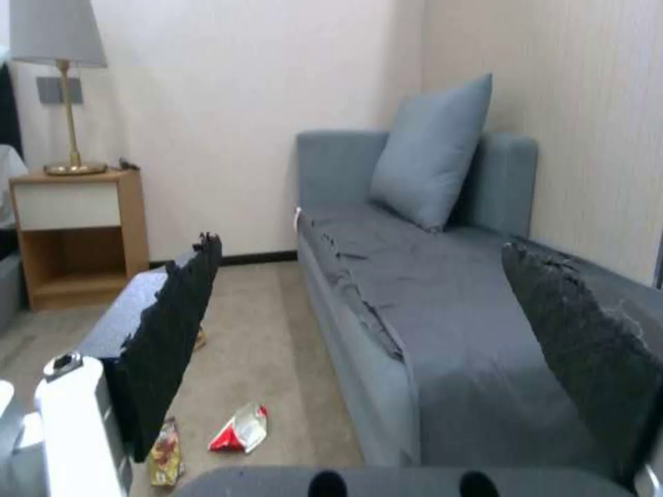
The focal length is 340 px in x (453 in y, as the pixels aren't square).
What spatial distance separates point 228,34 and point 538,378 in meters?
1.78

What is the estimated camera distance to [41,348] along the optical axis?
1215mm

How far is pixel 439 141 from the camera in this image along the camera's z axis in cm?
133.8

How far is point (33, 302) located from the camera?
1.44 m

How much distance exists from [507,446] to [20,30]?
187.6 centimetres

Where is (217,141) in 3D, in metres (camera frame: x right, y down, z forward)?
(-0.628, -0.445, 1.825)

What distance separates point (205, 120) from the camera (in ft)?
5.88

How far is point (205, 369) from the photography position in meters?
1.14

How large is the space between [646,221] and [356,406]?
0.85m

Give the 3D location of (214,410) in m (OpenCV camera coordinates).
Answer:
(-0.345, 0.352, 0.977)

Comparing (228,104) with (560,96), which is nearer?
(560,96)

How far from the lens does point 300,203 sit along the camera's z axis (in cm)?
182.8

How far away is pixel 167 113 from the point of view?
1.74 m

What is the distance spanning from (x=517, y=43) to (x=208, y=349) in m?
1.47

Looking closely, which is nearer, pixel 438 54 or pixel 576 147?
pixel 576 147

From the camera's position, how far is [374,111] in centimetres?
199.5

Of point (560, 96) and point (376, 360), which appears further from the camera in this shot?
point (560, 96)

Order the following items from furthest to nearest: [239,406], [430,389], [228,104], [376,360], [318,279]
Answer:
[228,104] → [318,279] → [239,406] → [376,360] → [430,389]

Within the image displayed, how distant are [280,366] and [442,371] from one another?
719 mm

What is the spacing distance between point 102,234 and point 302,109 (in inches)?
45.36

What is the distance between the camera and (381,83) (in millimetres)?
1973

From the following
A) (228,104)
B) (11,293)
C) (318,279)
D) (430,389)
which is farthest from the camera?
(228,104)

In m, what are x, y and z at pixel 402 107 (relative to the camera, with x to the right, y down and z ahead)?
(0.366, -0.555, 1.739)
